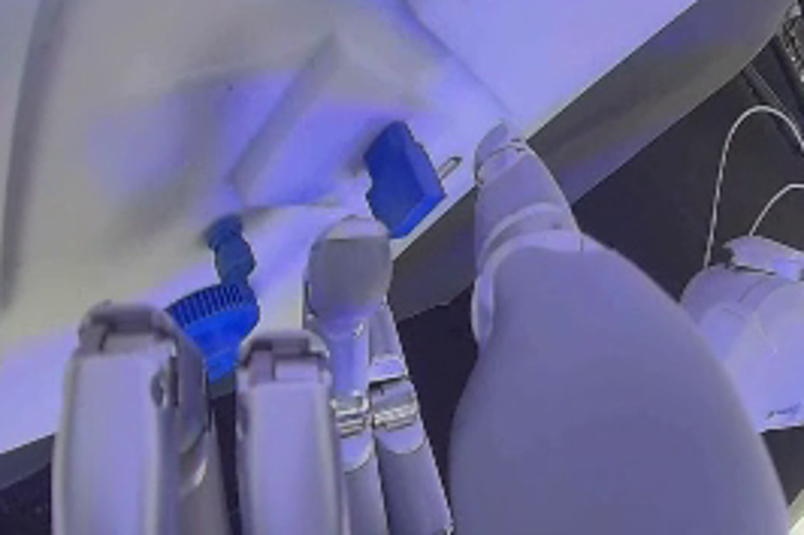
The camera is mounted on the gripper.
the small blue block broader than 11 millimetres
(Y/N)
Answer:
Y
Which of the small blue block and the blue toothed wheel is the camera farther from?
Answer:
blue toothed wheel
